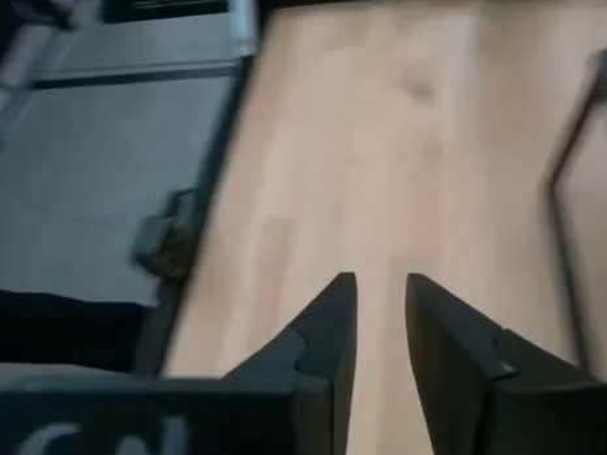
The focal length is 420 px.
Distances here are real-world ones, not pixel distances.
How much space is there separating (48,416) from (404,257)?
0.369m

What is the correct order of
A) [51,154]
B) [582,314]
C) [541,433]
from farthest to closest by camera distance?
[51,154]
[582,314]
[541,433]

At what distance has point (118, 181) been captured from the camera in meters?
1.690

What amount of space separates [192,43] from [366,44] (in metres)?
1.550

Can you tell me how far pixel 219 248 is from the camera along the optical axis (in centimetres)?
43.8

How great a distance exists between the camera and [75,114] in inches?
77.25

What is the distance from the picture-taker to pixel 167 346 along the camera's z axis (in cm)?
39.8

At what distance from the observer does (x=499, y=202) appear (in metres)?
0.390

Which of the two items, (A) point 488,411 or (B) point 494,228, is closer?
(A) point 488,411

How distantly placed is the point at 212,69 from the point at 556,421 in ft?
6.303

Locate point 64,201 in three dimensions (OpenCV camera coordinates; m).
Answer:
(-0.914, -0.100, 1.706)

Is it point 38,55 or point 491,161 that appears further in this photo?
point 38,55

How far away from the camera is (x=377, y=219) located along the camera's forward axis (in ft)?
1.351

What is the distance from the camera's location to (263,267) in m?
0.415

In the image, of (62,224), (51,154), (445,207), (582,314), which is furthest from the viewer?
(51,154)

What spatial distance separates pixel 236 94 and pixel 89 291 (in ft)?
3.818

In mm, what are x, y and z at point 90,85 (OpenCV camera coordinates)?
(-980, -661, 2044)

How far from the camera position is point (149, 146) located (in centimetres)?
174.5

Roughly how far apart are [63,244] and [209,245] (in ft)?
4.543

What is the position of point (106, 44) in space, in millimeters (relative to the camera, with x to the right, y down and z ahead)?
(-915, -856, 2053)

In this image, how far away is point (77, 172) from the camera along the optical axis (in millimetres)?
1768

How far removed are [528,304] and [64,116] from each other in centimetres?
212.5

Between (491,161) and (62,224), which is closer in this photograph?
(491,161)
